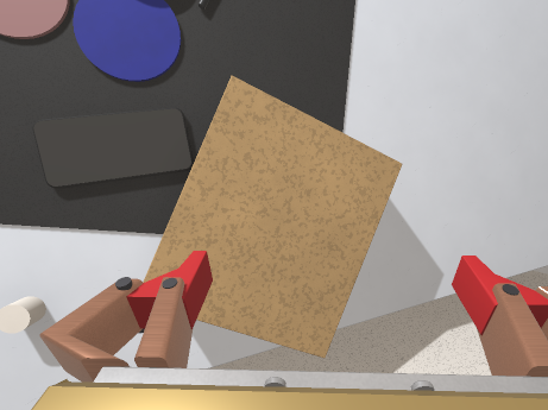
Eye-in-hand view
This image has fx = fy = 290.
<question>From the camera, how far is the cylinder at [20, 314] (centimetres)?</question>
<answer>Maybe 30.7 cm.</answer>
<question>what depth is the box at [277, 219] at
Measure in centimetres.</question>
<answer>28.6 cm.</answer>
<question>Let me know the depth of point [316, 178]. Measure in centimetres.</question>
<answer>Approximately 29.1 cm.</answer>
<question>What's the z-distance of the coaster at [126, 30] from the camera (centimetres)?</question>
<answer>Somewhere near 33.6 cm.</answer>
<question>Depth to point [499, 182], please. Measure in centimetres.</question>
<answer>I'd estimate 41.0 cm.</answer>
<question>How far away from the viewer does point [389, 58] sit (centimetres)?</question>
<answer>Point [389, 58] sits about 38.4 cm away.</answer>
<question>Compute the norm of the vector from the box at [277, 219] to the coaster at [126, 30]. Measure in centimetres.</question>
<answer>About 25.7 cm apart.</answer>
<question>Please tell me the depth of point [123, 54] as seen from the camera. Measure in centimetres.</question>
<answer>It's 33.6 cm away.</answer>
